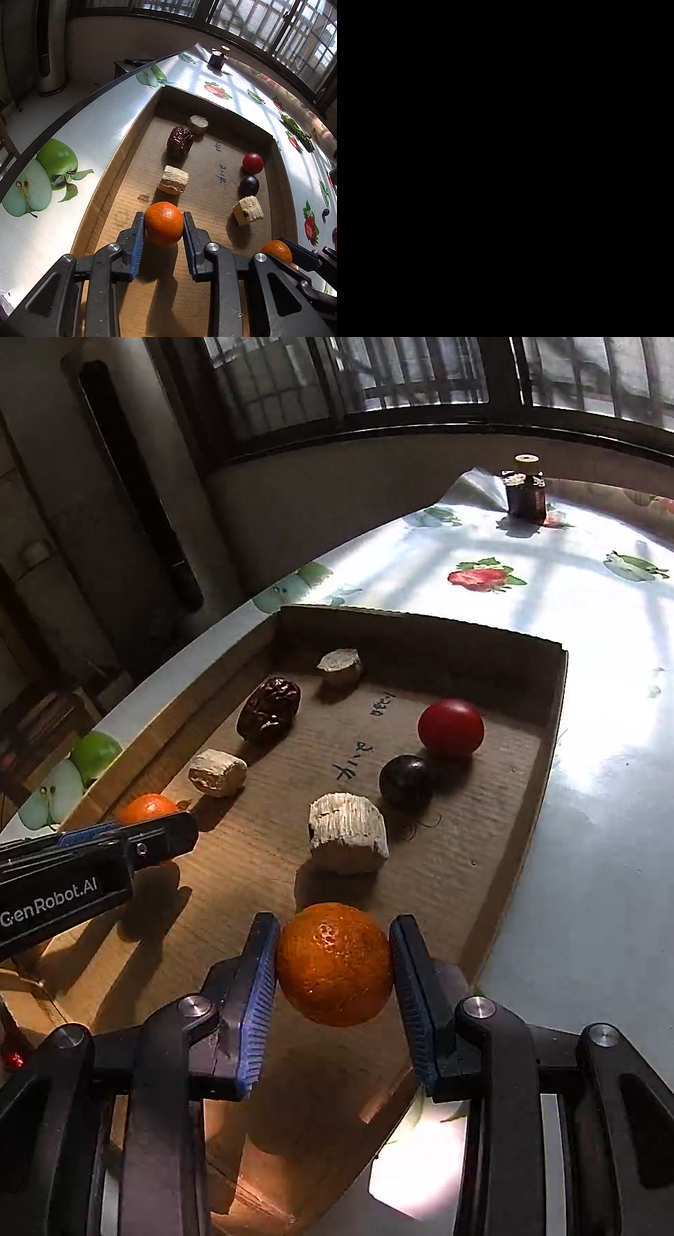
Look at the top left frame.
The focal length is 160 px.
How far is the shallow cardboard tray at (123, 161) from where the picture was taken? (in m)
0.141m
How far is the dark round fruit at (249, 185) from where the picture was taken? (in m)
0.166m
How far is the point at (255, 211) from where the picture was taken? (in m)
0.133m
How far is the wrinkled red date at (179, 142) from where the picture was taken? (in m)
0.163m
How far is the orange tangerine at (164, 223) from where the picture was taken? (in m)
0.098m
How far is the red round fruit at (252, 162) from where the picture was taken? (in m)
0.184m
